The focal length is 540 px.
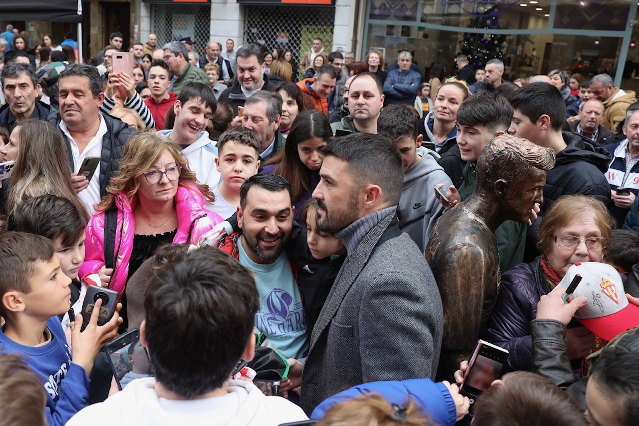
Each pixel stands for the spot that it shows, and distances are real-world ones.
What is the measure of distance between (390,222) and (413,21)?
1244 cm

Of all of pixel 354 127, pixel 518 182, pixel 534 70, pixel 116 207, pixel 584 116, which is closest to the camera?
pixel 518 182

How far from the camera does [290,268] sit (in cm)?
273

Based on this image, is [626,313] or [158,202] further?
[158,202]

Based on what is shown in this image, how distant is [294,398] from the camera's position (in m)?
2.65

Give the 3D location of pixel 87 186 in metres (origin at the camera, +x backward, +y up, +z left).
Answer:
(-3.66, 0.18, 1.57)

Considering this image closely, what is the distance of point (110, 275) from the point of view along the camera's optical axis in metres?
3.02

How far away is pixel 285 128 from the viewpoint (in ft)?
17.6

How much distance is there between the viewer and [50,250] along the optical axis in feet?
7.37

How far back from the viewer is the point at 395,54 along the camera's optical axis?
1373 cm

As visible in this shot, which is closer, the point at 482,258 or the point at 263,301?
the point at 482,258

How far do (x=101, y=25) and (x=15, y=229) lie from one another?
61.0 feet

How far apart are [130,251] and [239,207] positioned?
78cm

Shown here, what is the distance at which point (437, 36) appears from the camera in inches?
524

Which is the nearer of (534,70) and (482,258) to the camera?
(482,258)

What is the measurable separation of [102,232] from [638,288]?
2.77 m

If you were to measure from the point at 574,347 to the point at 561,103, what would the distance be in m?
1.81

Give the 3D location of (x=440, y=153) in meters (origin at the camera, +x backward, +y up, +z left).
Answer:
(-4.77, 0.52, -1.07)

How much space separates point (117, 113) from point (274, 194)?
2.68 m

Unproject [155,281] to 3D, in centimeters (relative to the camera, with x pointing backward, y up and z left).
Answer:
(-143, -18, 43)

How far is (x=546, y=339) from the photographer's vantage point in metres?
2.03

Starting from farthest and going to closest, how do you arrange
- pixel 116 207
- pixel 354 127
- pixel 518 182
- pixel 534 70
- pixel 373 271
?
pixel 534 70 > pixel 354 127 > pixel 116 207 > pixel 518 182 > pixel 373 271

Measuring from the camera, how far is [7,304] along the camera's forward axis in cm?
207
